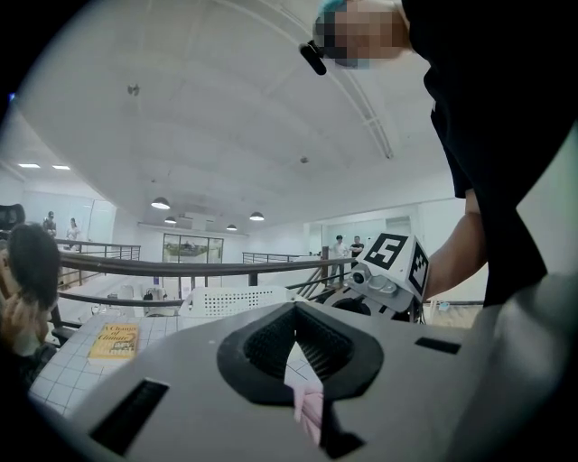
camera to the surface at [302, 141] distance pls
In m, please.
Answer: The surface at [302, 141] lies at roughly 2.82 m from the camera.
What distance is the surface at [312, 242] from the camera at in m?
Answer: Relative to the camera, the surface at [312, 242] sits at a depth of 5.79 m.
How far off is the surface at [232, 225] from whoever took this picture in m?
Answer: The estimated depth of the surface at [232, 225] from the camera is 6.37 m.
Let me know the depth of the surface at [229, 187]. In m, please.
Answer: The z-distance from the camera to the surface at [229, 187] is 4.73 m.
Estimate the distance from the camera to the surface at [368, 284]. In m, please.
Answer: The surface at [368, 284] is at a depth of 0.17 m.
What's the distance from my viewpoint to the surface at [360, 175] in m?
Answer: The surface at [360, 175] sits 3.30 m from the camera.
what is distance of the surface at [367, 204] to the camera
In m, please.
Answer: The camera sees the surface at [367, 204] at a depth of 3.19 m.
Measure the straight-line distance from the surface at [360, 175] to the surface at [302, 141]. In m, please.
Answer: As the crow flies, the surface at [360, 175] to the surface at [302, 141] is 1.80 m.
